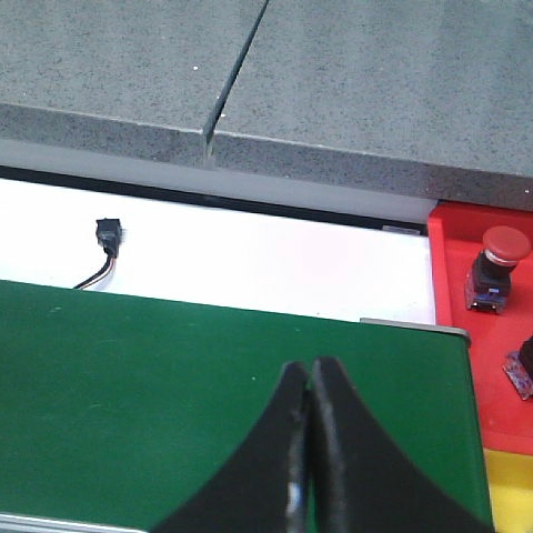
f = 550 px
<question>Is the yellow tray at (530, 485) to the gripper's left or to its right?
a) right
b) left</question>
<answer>a</answer>
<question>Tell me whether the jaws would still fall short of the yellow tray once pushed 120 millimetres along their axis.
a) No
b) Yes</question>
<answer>b</answer>
